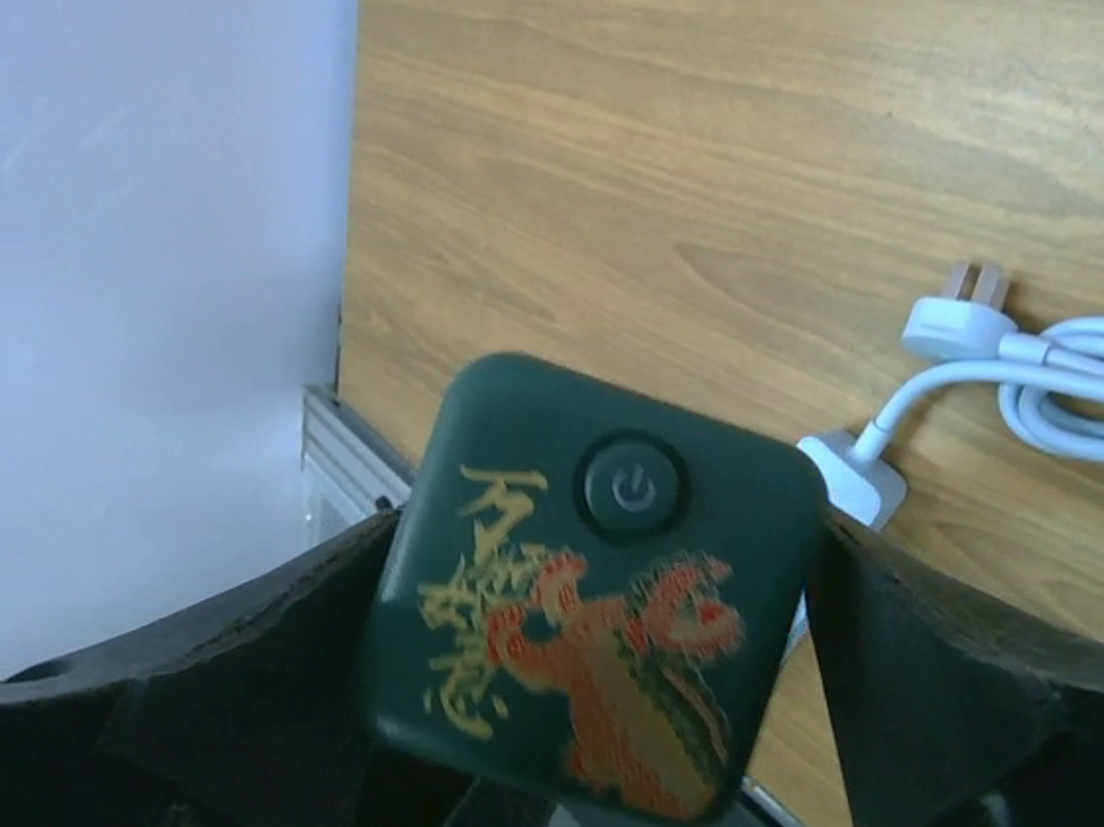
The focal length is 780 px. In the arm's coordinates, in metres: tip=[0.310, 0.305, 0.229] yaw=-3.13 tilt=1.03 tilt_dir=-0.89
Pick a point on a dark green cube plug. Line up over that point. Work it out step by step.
Dark green cube plug: at (605, 546)
Spot straight below the gripper: (1016, 415)
Gap right in the image ≈ 0.032 m (measured parallel to the ground, though from here the point appears left of the landing spot)
Gap up in the image ≈ 0.009 m (measured parallel to the ground, though from here the point appears below the landing spot)
Image right, in the arm's axes = (cos(yaw), sin(yaw)) = (cos(-3.13), sin(-3.13)) = (-1.000, -0.012)
Image up, in the arm's axes = (-sin(yaw), cos(yaw)) = (0.012, -1.000)
Move = gap right · image right + gap up · image up = 0.032 · (-1.000, -0.012) + 0.009 · (0.012, -1.000) = (-0.032, -0.009) m
Target = tip + move = (0.310, 0.305) + (-0.032, -0.009) = (0.278, 0.296) m
Length of the move = √((-0.032)² + (-0.009)²) = 0.033 m
Lined up already (within 0.02 m)? 0.033 ≥ 0.02, so no
